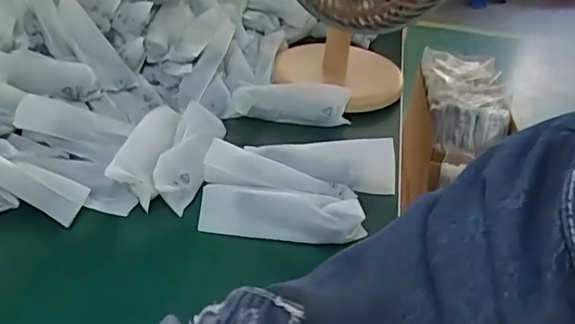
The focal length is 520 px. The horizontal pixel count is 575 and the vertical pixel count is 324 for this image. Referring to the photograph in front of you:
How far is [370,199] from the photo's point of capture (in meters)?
0.559

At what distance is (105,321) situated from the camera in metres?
0.564

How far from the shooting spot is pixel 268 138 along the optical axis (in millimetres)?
683

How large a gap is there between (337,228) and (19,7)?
20.94 inches

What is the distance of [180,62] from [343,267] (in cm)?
46.4

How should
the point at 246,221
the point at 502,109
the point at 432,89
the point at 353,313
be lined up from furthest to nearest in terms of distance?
the point at 432,89, the point at 502,109, the point at 246,221, the point at 353,313

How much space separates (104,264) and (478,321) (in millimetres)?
426

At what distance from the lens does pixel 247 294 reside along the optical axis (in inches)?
8.31

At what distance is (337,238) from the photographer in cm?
48.3

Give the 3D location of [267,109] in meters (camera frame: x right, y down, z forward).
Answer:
(-0.024, -0.065, 0.649)

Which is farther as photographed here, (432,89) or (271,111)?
(432,89)

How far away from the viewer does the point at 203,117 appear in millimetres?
607

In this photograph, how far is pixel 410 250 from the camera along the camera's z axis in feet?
0.745

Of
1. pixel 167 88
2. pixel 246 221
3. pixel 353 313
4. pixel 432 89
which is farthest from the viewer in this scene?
pixel 432 89

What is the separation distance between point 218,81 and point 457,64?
4.250ft

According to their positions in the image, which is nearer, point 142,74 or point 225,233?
point 225,233

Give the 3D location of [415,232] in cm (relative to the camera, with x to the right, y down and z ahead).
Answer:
(5.8, 3.2, 23.6)

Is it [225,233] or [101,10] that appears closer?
[225,233]

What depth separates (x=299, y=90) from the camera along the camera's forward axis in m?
0.641

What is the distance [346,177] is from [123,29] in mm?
349

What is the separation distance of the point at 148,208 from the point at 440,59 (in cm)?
144.8

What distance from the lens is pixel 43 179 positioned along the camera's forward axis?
1.584 ft

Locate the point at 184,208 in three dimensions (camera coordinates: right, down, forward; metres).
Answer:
(-0.101, 0.046, 0.515)
